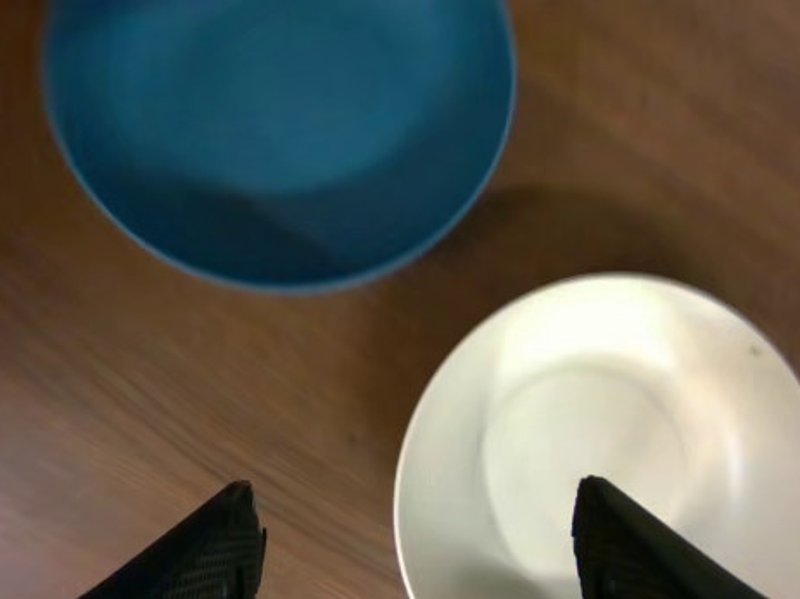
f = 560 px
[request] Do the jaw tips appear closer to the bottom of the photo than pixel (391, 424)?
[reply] Yes.
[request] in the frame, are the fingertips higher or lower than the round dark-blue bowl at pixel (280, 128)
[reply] Lower.
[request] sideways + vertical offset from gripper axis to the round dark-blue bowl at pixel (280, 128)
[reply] 7.4 centimetres to the left / 3.0 centimetres up.
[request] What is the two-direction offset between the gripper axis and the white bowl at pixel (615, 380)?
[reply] 10.3 centimetres to the right / 9.3 centimetres down.
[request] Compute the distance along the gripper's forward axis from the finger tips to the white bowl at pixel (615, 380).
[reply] 18.3 centimetres.
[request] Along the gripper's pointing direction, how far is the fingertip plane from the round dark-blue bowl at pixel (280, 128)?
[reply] 23.3 centimetres.
